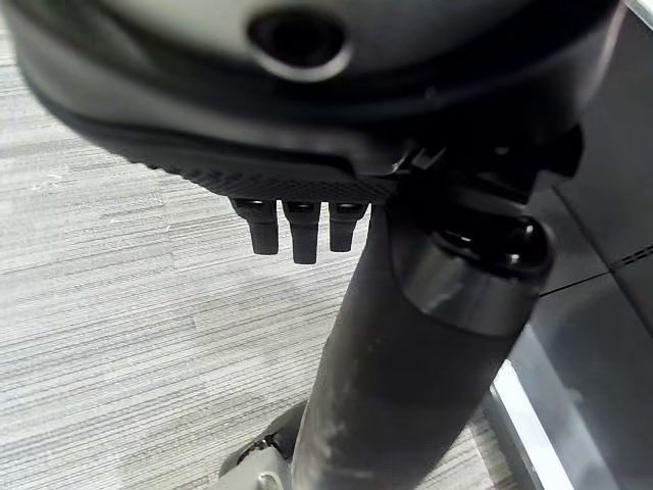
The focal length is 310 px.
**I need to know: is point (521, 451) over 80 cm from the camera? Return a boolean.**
false

